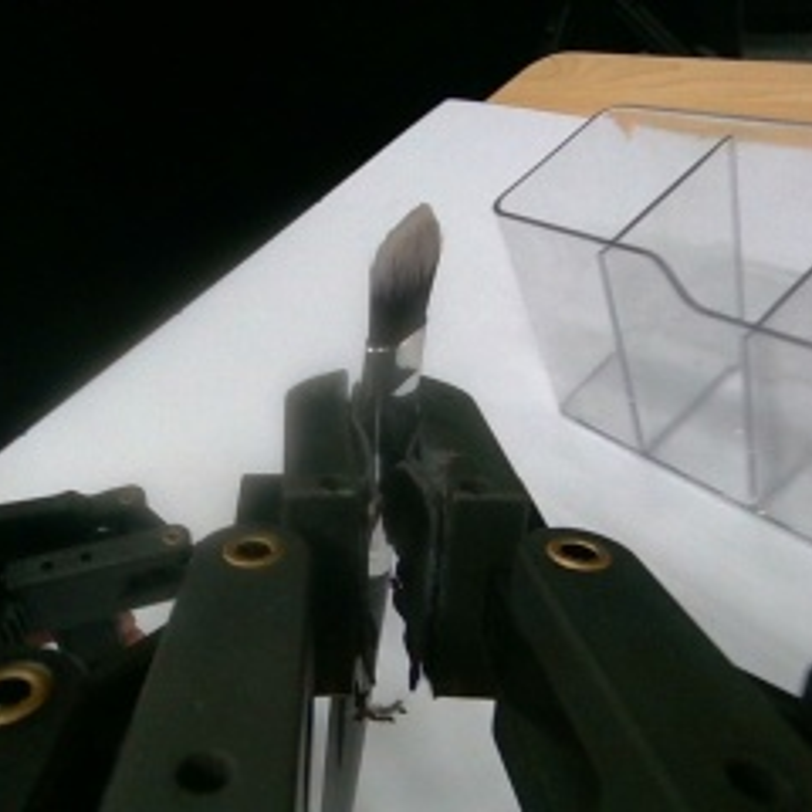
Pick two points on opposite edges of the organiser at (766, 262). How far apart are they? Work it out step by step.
True size ~ 11.4 cm
Edges: (738, 501), (775, 124)
Apparent size = sqrt((775 - 738)**2 + (501 - 124)**2) = 379 px
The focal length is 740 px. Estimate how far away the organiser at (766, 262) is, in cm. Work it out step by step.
Depth = focal length * true size / apparent size = 740 * 11.4 / 379 = 22.3 cm
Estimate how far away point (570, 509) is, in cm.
26.8
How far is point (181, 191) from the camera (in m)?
1.011
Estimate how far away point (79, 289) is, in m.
0.948
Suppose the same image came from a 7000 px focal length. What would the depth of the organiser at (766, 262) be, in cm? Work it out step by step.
Depth = focal length * true size / apparent size = 7000 * 11.4 / 379 = 210.6 cm
